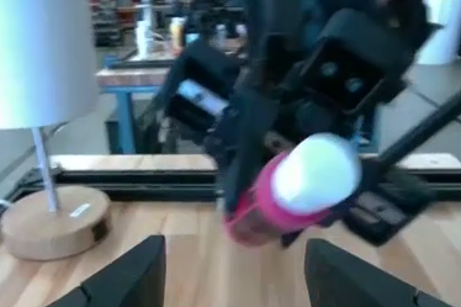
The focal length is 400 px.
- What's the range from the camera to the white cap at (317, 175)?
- around 15.0 cm
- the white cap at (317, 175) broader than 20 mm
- yes
